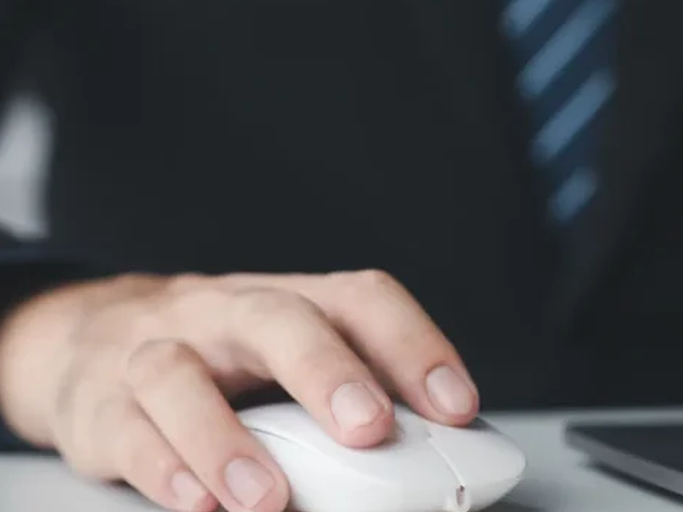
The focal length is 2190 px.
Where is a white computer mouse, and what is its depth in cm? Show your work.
Position in the image: (390, 465)
Edges: (254, 436), (519, 478)
Size in pixels = sqrt((519 - 254)^2 + (478 - 436)^2) = 268 px
Real size: about 8.2 cm
Distance from the camera = focal length * real size / size in pixels = 2190 * 8.2 / 268 = 67.0 cm
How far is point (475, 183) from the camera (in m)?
1.147
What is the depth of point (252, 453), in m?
0.683
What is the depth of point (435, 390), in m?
0.689
